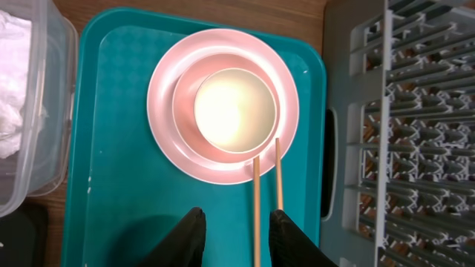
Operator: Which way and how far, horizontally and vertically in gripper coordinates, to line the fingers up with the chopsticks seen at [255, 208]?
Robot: 2.1cm to the right and 13.6cm down
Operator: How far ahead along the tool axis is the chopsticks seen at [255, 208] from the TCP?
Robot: about 15.2cm
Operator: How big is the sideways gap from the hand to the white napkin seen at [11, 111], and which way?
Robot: 21.3cm to the left
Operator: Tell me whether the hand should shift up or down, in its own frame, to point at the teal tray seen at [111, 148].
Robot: down
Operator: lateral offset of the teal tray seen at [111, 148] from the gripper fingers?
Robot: 14.3cm to the left
